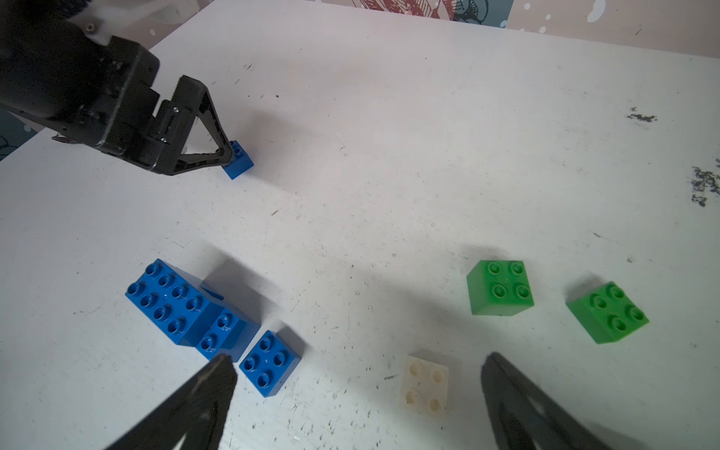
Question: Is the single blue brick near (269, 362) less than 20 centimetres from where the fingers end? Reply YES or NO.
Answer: YES

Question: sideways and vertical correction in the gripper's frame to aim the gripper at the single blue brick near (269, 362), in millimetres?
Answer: Left 69 millimetres, down 88 millimetres

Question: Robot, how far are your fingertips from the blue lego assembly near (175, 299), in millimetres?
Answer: 160 millimetres

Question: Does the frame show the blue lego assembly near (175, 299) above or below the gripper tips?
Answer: Above

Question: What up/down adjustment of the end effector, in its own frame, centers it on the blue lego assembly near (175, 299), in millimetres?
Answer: Down 41 millimetres

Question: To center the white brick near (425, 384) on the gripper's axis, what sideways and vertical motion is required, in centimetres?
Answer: Right 4.6 centimetres, down 8.5 centimetres

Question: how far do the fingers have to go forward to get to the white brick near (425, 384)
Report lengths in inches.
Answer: 1.9 inches

